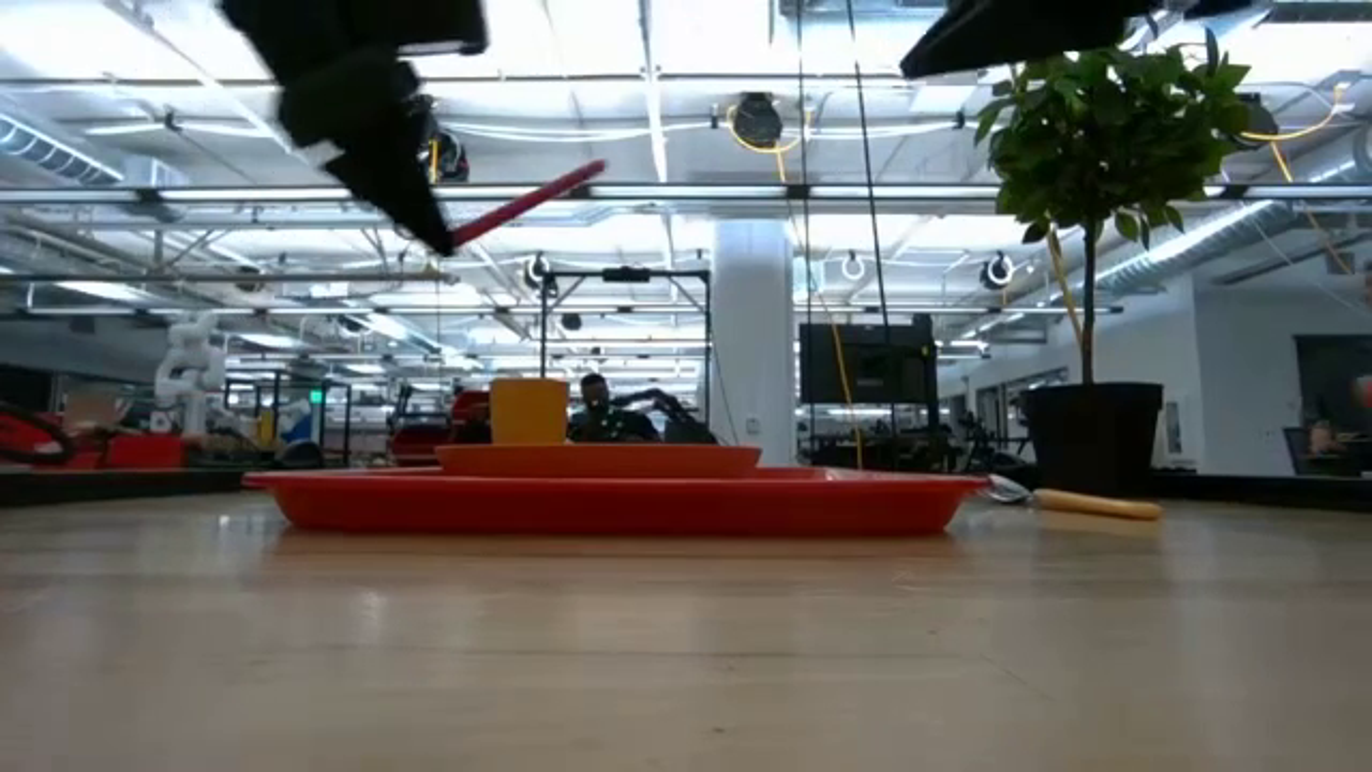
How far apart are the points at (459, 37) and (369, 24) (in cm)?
4.1
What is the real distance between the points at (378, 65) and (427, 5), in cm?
8.0
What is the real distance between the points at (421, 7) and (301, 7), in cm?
5.2
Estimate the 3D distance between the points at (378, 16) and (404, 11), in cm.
1.2
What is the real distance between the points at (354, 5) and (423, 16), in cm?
3.0
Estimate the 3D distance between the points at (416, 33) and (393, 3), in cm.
1.5
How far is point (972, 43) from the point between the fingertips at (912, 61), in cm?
2.6
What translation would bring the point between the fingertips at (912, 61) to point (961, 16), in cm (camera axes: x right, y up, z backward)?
1.6, 1.1, 1.8
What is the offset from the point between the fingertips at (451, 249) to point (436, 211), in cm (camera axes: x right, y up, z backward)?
-0.1, 1.6, 2.2
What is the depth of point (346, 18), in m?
0.33
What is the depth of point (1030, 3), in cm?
30.8
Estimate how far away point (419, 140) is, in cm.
35.2
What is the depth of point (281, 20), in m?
0.32
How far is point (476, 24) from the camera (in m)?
0.35
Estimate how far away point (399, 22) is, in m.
0.34
